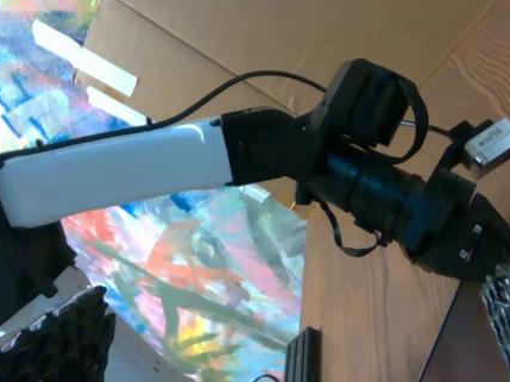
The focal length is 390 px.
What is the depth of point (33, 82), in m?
0.841
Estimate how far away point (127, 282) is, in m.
1.128
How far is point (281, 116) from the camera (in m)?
0.305
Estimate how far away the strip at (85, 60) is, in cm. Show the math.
Real size ≈ 23.2 cm
Edges: (32, 28), (133, 89)
Size in pixels = √((133 − 32)² + (89 − 28)²) = 118 px
Distance = focal length × real size ÷ size in pixels = 390 × 23.2 ÷ 118 = 76.7 cm
